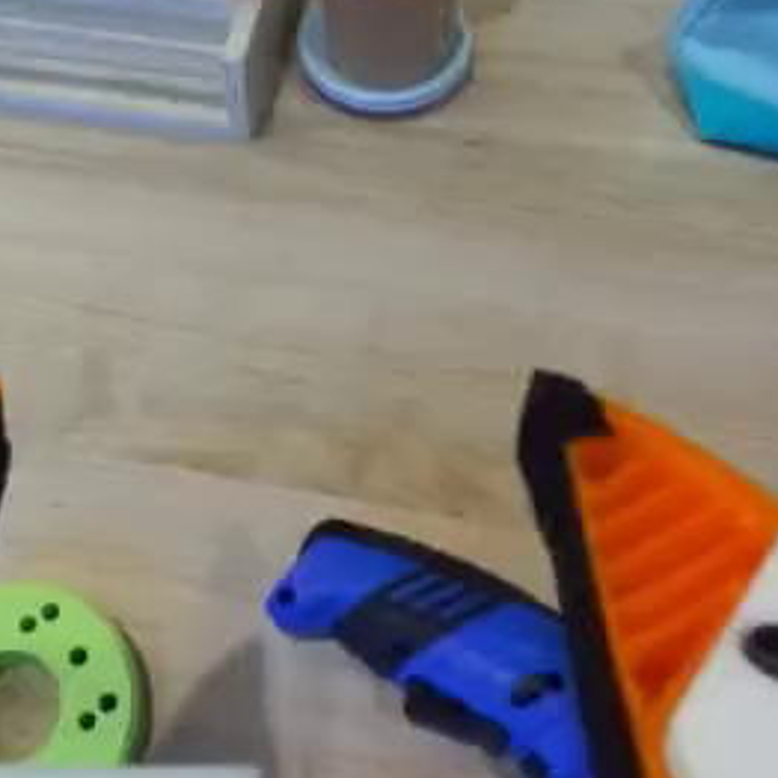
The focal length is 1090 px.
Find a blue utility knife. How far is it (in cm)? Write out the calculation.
Location: (446, 645)
Edge pixels: (421, 726), (499, 579)
Size in the image = √((499 - 421)² + (726 - 579)²) = 166 px
Actual size ≈ 5.5 cm
Depth = focal length × actual size / size in the image = 1090 × 5.5 / 166 = 36.1 cm
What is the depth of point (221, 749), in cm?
36.9
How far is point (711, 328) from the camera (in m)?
0.431
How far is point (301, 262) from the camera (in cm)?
46.1
